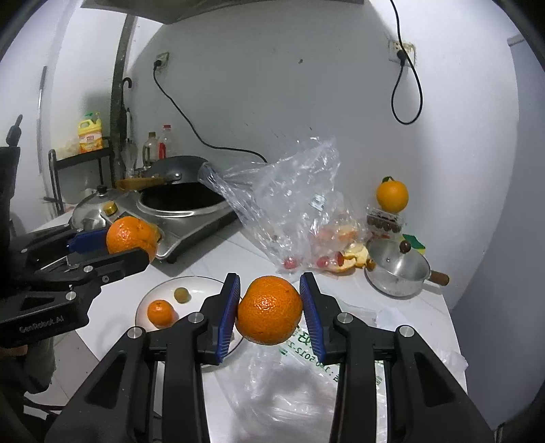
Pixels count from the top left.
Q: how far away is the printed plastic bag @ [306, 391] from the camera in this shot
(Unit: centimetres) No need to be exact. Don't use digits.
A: twenty-one centimetres
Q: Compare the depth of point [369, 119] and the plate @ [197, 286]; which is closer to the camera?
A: the plate @ [197, 286]
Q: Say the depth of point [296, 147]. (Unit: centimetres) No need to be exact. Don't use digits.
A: forty-eight centimetres
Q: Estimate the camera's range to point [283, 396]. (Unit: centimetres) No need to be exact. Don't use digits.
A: twenty centimetres
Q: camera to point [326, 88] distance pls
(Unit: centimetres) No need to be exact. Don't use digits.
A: fifty-four centimetres
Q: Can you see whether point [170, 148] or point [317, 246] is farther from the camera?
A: point [170, 148]
